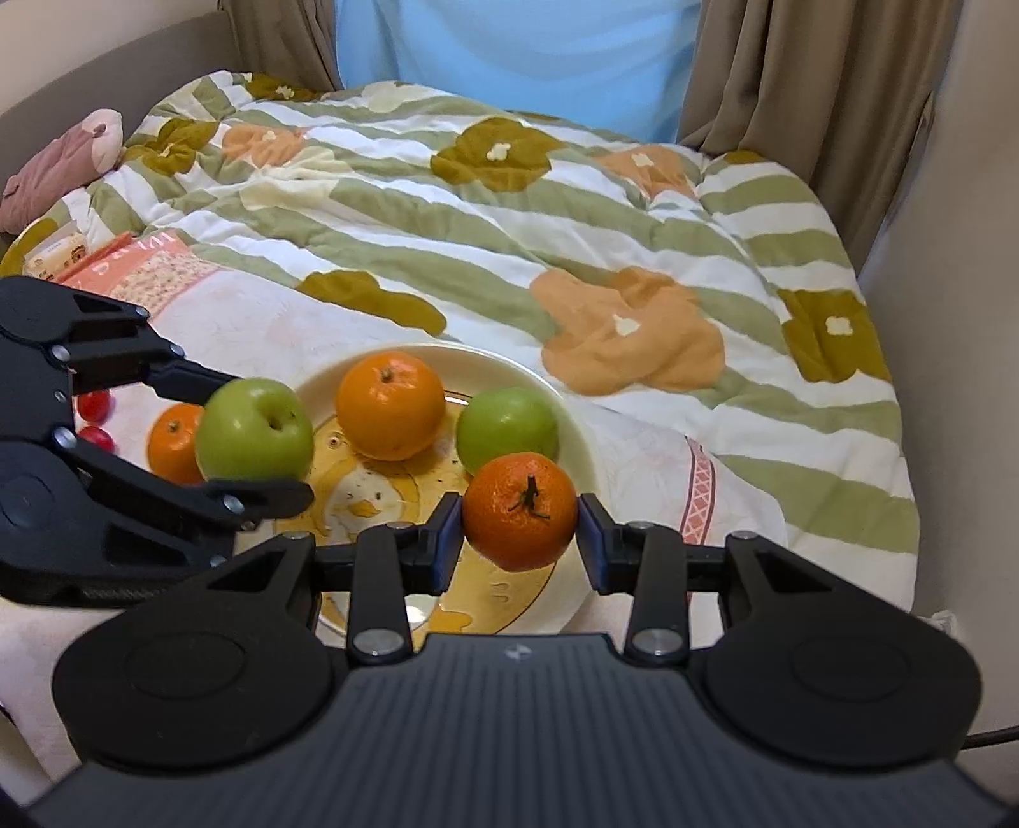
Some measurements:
required jaw opening for the larger orange at <390, 400> (mm) = 60
lens-to-larger orange at <390, 400> distance (mm) = 237
